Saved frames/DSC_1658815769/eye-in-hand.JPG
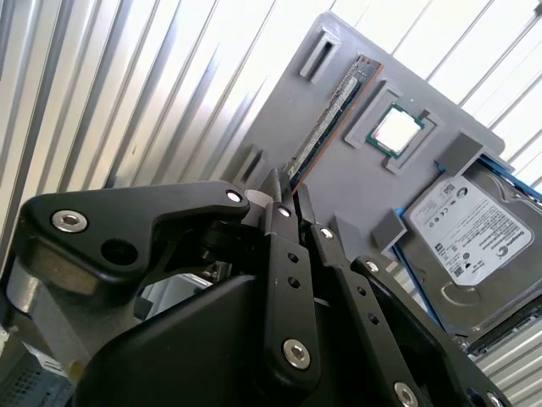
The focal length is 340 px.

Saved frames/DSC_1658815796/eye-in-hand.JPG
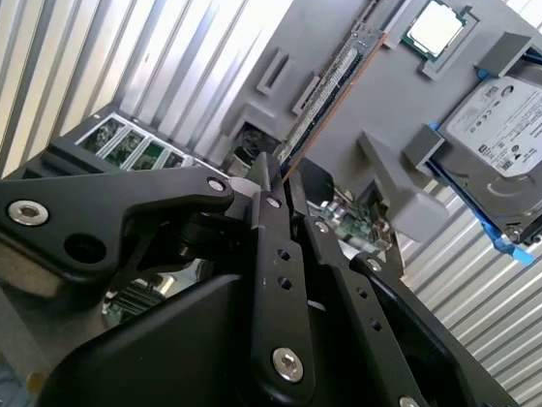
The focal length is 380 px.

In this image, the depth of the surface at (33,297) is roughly 6.2 cm.
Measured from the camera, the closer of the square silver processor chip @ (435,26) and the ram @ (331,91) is the ram.
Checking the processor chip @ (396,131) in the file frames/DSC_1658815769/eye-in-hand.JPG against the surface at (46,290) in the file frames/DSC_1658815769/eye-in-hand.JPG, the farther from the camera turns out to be the processor chip @ (396,131) in the file frames/DSC_1658815769/eye-in-hand.JPG.
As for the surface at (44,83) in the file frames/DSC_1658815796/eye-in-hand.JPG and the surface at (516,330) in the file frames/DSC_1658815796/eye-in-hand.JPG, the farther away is the surface at (516,330) in the file frames/DSC_1658815796/eye-in-hand.JPG.
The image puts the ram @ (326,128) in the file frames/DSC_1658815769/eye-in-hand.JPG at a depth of 14.0 cm.
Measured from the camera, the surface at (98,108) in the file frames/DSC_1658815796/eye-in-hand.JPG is 35.2 cm away.
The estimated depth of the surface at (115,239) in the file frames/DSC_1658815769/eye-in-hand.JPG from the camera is 6.8 cm.
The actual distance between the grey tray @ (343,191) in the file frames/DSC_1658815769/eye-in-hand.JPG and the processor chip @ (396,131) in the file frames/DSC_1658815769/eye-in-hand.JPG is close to 7.4 cm.
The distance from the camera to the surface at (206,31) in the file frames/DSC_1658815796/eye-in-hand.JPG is 32.0 cm.
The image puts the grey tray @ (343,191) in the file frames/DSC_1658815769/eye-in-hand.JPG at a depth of 32.7 cm.
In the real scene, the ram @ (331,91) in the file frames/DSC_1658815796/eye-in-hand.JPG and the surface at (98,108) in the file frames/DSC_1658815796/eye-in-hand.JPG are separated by 28.8 cm, point to point.
